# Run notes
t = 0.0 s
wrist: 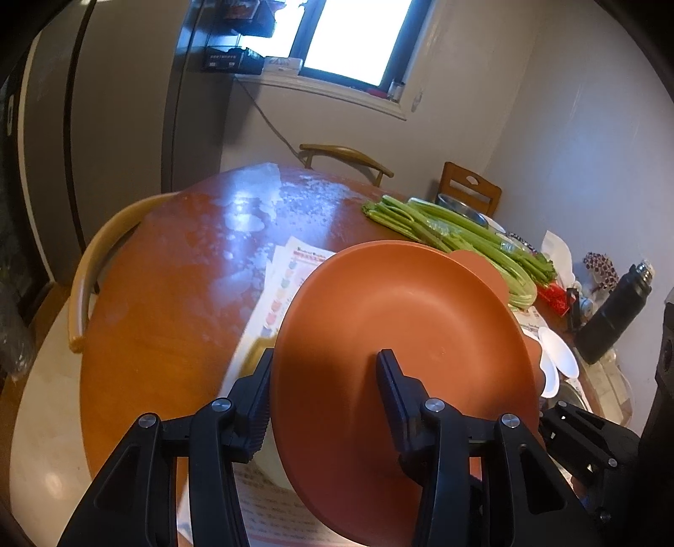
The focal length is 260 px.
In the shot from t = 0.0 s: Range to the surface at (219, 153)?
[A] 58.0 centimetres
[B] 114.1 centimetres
[B]
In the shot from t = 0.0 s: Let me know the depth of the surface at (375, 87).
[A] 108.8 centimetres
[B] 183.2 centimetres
[A]
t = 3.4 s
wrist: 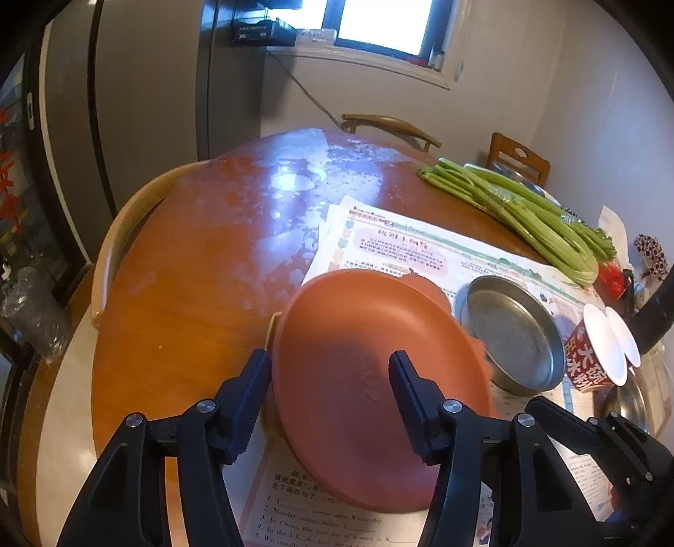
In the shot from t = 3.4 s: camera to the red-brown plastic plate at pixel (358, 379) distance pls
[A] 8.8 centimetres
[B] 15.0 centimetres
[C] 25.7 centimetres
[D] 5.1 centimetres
[B]
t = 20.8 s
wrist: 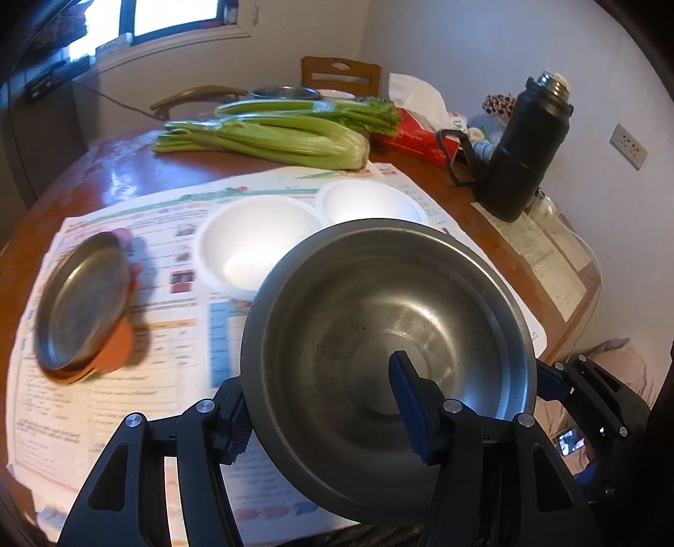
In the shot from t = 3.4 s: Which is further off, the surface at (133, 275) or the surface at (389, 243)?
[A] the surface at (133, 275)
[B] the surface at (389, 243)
[B]
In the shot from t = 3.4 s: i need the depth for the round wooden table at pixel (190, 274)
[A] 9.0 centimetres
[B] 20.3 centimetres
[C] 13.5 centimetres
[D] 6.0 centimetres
[B]
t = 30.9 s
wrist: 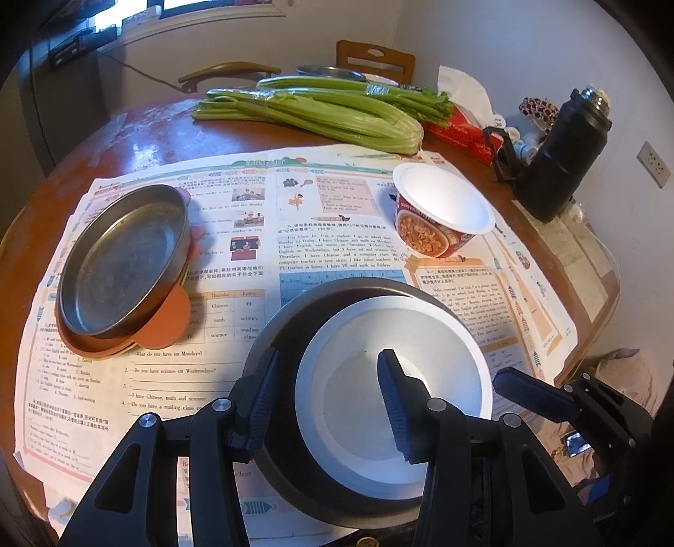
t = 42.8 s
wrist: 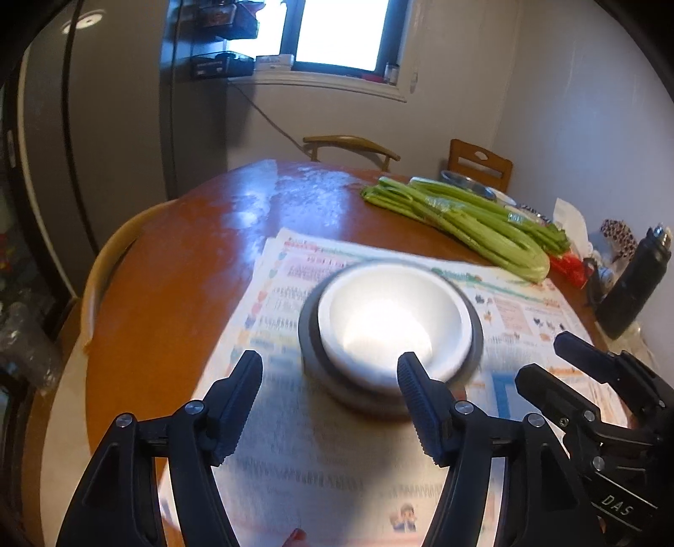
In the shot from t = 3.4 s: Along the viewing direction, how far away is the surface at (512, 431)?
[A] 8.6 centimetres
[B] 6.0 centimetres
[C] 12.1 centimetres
[B]
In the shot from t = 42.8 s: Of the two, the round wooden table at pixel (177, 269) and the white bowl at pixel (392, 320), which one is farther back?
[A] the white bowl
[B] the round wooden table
[B]
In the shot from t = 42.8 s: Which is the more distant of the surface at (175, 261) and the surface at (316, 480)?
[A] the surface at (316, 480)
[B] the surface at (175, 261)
[B]
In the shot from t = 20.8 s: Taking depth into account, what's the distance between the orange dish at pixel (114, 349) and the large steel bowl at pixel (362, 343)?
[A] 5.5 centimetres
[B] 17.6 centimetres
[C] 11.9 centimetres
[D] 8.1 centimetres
[B]
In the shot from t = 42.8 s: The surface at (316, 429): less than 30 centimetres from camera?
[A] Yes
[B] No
[A]
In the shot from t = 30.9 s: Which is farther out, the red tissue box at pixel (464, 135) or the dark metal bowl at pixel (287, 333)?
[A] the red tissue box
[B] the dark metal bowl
[A]
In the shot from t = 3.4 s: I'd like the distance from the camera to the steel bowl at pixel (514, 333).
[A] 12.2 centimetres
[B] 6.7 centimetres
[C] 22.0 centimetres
[C]
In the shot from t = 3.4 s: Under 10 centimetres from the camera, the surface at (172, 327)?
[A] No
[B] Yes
[A]
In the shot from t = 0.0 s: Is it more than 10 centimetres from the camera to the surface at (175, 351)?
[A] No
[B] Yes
[B]
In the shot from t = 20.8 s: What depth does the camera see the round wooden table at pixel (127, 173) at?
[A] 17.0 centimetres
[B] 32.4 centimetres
[B]
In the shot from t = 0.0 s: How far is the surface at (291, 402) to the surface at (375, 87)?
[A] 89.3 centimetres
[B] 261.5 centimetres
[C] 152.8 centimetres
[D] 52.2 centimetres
[C]
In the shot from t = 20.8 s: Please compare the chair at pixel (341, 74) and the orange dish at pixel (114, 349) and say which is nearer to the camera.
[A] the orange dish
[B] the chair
[A]
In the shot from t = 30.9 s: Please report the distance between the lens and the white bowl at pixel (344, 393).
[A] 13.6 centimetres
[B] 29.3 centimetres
[A]
